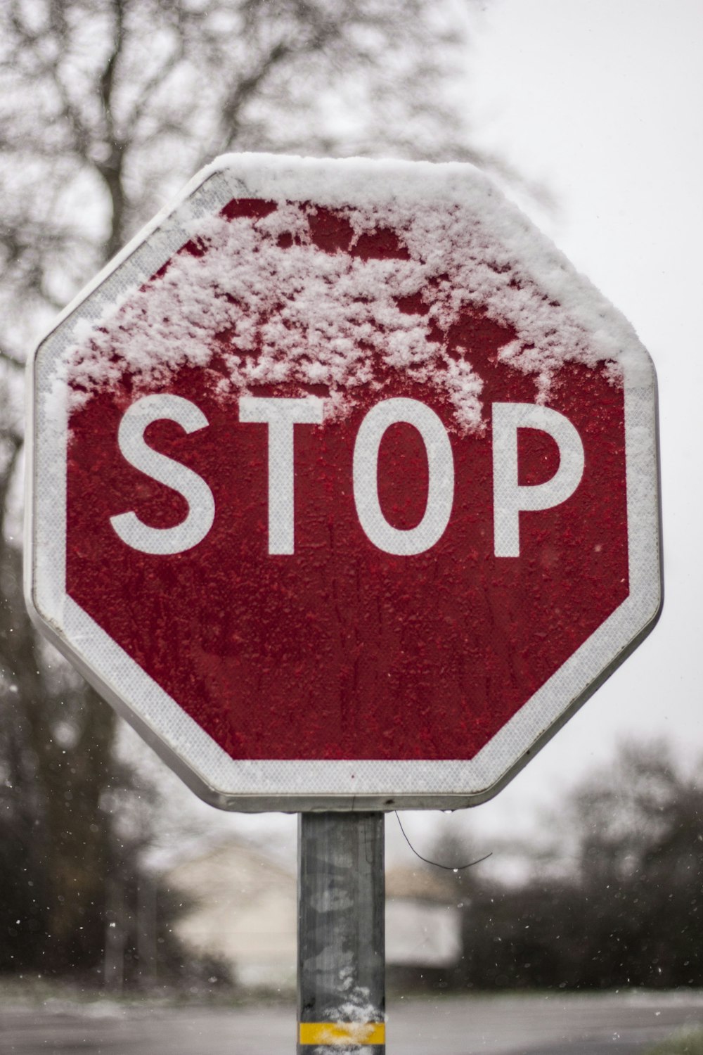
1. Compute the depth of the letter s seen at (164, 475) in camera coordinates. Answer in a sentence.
That's 176 centimetres.
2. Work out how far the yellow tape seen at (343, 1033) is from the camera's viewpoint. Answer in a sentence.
That's 170 centimetres.
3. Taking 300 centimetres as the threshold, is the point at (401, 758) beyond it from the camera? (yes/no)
No
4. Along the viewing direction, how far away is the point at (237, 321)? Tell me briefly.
Somewhere near 182 centimetres.
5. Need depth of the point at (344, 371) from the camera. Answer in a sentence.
I'd estimate 182 centimetres.
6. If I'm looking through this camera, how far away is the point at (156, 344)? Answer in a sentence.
It's roughly 179 centimetres from the lens.
